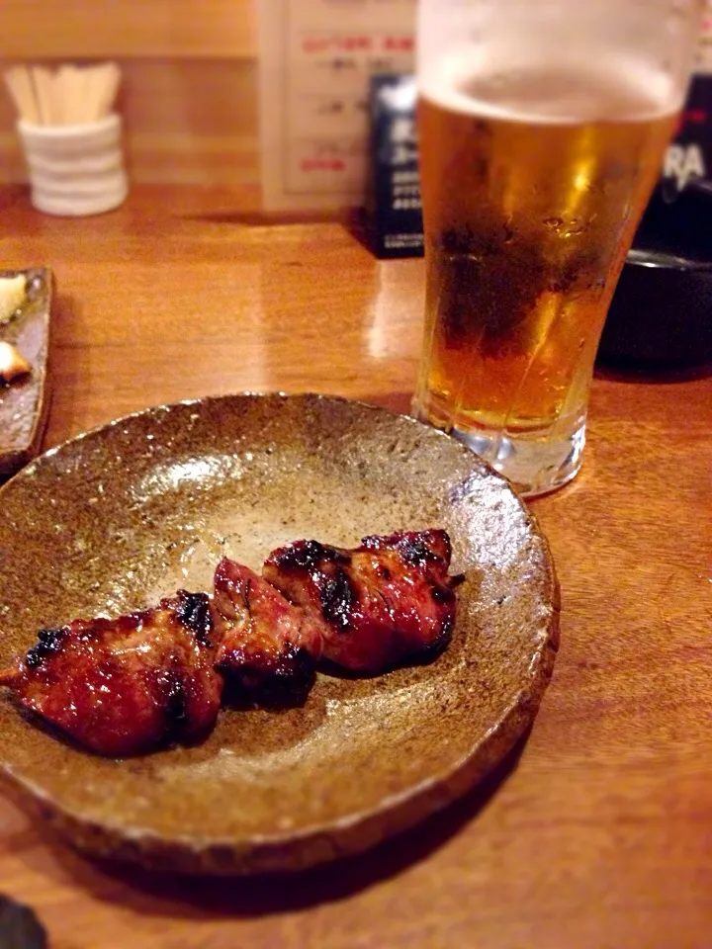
Can you tell how far the golden beer is from the camera?

13.7 inches

Estimate how far the beer foam near 549,88 lies from the toothpick holder near 75,166 in the physical scene.

12.3 inches

What does the toothpick holder measure across?

2.0 inches

Measure the piece of grilled meat near 373,595 for me, longest side.

2.0 inches

What's the depth to the toothpick holder?

22.6 inches

How wide does the golden beer measure?

2.2 inches

